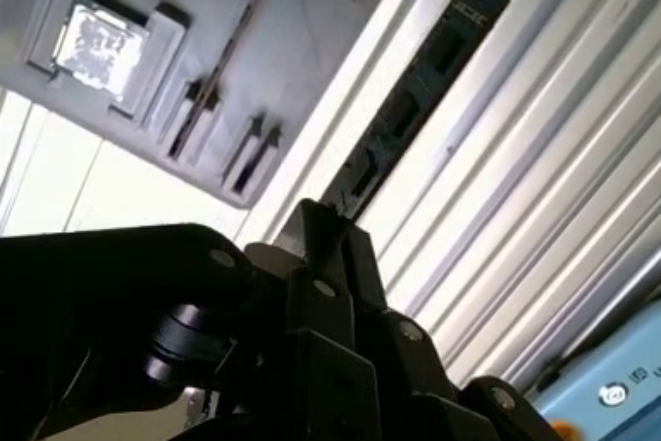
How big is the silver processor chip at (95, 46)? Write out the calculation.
Physical size ~ 3.7 cm
Opposite edges: (62, 31), (137, 66)
Size in the image = sqrt((137 - 62)**2 + (66 - 31)**2) = 83 px
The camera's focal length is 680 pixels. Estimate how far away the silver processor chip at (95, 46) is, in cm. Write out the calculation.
Distance = focal length * physical size / size in the image = 680 * 3.7 / 83 = 30.3 cm
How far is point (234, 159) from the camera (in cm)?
34.0
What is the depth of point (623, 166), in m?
0.359
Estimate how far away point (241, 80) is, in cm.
33.3
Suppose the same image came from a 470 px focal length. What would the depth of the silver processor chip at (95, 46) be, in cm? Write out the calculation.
Distance = focal length * physical size / size in the image = 470 * 3.7 / 83 = 21.0 cm
